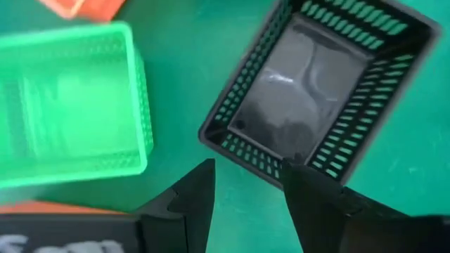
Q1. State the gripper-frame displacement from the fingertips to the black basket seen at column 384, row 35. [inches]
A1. 4.6 inches right; 2.4 inches up; 3.9 inches forward

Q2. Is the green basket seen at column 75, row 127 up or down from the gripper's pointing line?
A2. down

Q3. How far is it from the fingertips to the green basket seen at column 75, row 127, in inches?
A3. 8.0 inches

